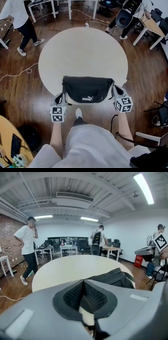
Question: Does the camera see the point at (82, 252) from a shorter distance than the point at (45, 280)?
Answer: no

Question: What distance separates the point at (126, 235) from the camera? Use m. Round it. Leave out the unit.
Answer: 2.4

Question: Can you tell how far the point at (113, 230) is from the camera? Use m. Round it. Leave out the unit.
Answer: 3.1

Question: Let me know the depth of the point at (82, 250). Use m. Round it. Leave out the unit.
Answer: 3.2

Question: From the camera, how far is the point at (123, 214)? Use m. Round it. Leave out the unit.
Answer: 2.1

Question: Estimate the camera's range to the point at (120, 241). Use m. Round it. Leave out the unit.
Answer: 2.8

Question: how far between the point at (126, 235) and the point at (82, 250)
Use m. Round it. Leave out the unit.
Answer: 2.7

